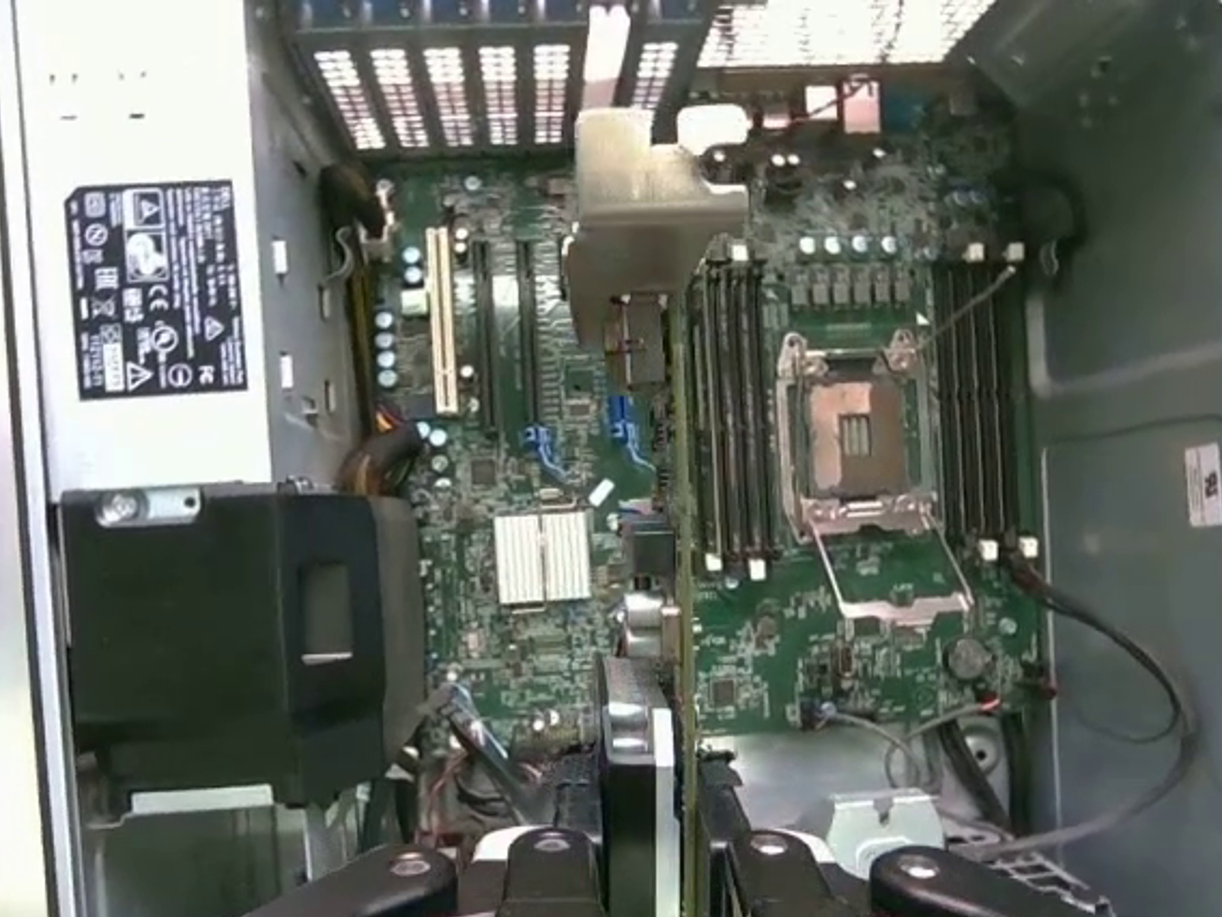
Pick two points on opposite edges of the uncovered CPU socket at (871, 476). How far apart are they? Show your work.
True size: about 7.8 cm
Edge pixels: (781, 495), (932, 464)
Apparent size = sqrt((932 - 781)^2 + (495 - 464)^2) = 154 px
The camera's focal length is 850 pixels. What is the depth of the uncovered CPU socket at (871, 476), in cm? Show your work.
Depth = focal length * true size / apparent size = 850 * 7.8 / 154 = 43.1 cm
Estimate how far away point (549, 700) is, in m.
0.409
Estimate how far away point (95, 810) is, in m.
0.264
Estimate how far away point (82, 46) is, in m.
0.252
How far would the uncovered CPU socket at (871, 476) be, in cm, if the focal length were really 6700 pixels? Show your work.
Depth = focal length * true size / apparent size = 6700 * 7.8 / 154 = 339.4 cm
